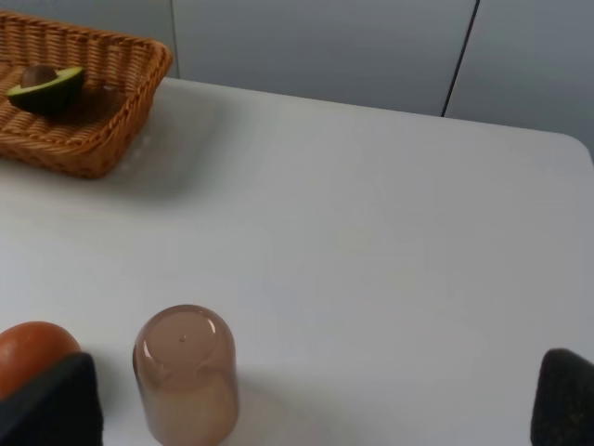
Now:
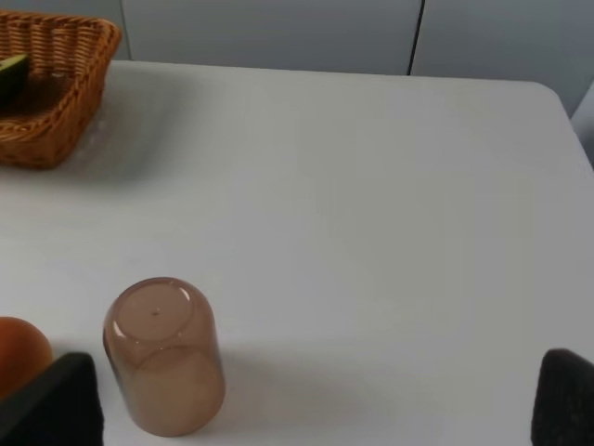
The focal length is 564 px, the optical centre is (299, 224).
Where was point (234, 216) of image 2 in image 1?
[262, 242]
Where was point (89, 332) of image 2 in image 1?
[117, 342]
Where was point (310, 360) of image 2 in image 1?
[320, 392]
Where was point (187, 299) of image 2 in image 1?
[213, 331]
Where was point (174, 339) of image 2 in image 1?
[198, 366]
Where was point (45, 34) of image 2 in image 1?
[100, 50]
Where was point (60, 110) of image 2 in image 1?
[110, 128]
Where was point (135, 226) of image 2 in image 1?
[169, 243]
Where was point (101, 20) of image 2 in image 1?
[154, 42]
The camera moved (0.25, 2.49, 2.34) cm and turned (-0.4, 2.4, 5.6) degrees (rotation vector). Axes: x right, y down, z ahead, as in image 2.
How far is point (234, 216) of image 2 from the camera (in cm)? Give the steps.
Same point in image 1: (262, 242)
Lens distortion: small
Without the rotation = (262, 242) rotated by (0.4, -2.4, -5.6) degrees = (240, 243)
Parallax in y = 243 − 216 = 27 px
Pixels from centre = 243 − 224 = 19 px
Depth = (focal length × move down − pixels from centre × move ahead) / parallax = (564 × 2.49 − 19 × 2.34) / 27 = (1404.36 − 44.46) / 27 = 1359.9 / 27 = 50.4 cm
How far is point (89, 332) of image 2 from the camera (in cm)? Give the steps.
Same point in image 1: (117, 342)
Lens distortion: small
Without the rotation = (117, 342) rotated by (0.4, -2.4, -5.6) degrees = (103, 358)
Parallax in y = 358 − 332 = 26 px
Pixels from centre = 358 − 224 = 134 px
Depth = (focal length × move down − pixels from centre × move ahead) / parallax = (564 × 2.49 − 134 × 2.34) / 26 = (1404.36 − 313.56) / 26 = 1090.8 / 26 = 42.0 cm
